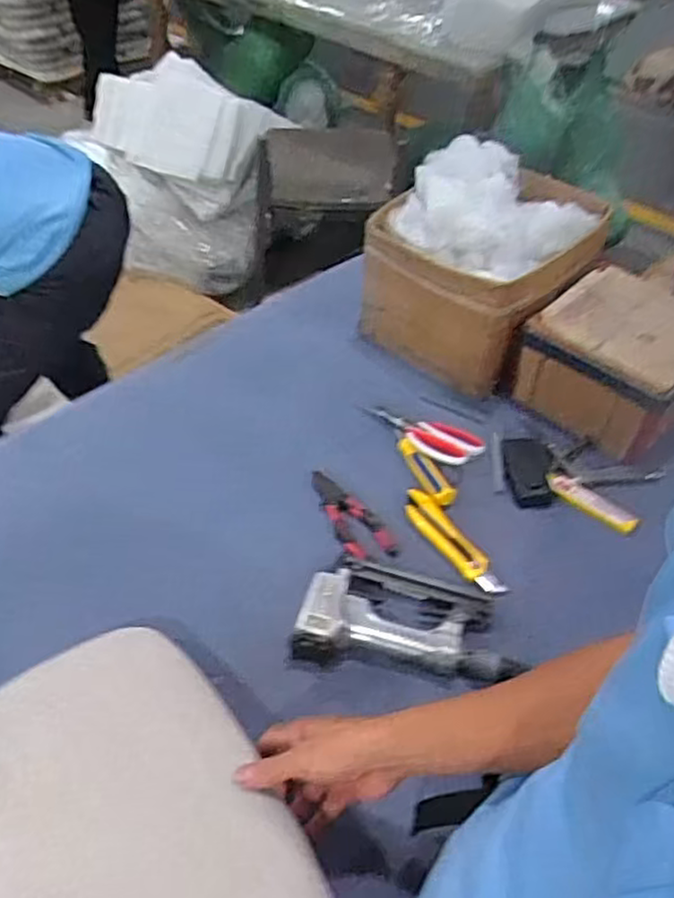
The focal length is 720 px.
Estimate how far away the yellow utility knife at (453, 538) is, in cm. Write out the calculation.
Edge pixels: (408, 490), (501, 594)
True size across the view ≈ 16.6 cm
Size in the image = √((501 - 408)² + (594 - 490)²) = 140 px
Distance = focal length · true size / size in the image = 720 · 16.6 / 140 = 85.4 cm
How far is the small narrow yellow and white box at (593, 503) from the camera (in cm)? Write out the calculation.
Edge pixels: (547, 475), (635, 530)
True size across the view ≈ 13.0 cm
Size in the image = √((635 - 547)² + (530 - 475)²) = 104 px
Distance = focal length · true size / size in the image = 720 · 13.0 / 104 = 90.0 cm
